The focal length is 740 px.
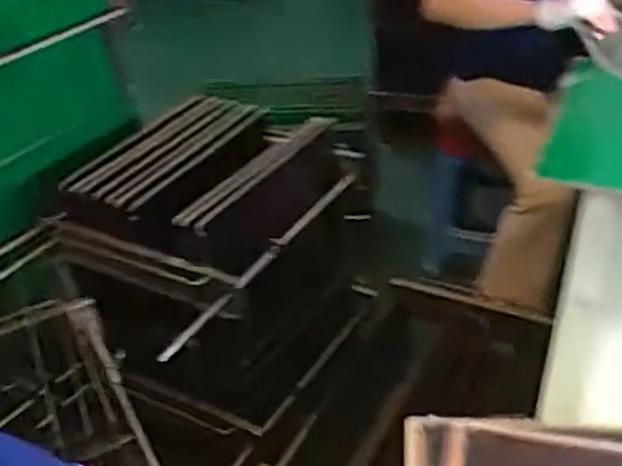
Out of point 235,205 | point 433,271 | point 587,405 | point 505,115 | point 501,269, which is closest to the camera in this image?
point 587,405

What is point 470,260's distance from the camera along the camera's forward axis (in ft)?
7.346

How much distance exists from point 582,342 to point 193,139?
0.994 metres

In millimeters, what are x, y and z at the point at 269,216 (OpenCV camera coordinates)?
(-78, -30, 1368)

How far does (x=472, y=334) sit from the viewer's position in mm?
1706

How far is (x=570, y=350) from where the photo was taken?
2.413ft

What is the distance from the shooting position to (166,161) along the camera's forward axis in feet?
4.985

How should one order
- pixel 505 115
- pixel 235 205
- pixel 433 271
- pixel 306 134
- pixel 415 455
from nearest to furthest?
pixel 415 455, pixel 235 205, pixel 306 134, pixel 505 115, pixel 433 271

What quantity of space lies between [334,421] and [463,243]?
70.3 centimetres

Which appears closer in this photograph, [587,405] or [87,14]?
[587,405]

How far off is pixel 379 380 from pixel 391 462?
1.338 feet

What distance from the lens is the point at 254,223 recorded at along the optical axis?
1333 millimetres

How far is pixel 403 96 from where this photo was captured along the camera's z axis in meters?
2.557

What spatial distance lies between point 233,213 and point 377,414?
728 millimetres

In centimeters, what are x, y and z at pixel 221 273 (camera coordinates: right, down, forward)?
(-15.2, 6.9, 126.0)

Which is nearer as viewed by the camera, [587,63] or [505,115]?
[587,63]

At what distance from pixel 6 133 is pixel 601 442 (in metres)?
1.402

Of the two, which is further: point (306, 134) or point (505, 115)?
point (505, 115)

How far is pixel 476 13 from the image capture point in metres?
1.579

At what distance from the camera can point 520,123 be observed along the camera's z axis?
1.998 m

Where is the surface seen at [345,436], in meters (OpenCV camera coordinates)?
(0.083, 0.492, 1.788)

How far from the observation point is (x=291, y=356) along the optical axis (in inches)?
63.42

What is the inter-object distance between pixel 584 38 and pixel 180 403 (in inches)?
42.66
